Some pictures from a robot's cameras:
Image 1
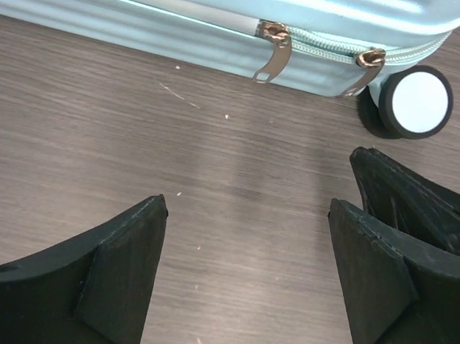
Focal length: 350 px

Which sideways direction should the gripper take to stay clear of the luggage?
left
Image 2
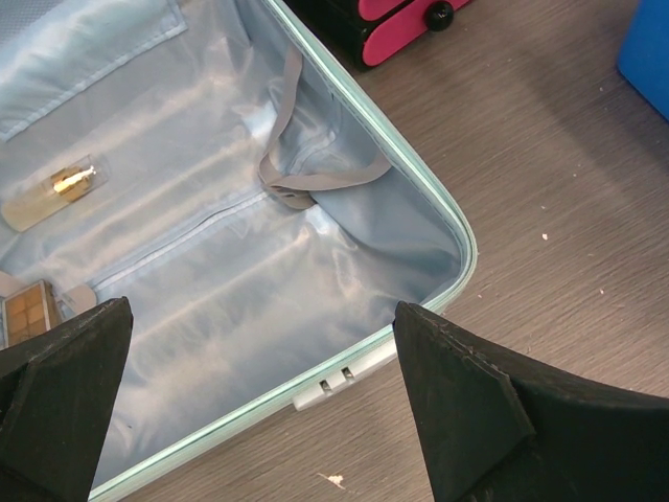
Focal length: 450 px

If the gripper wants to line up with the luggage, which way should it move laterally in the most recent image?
left
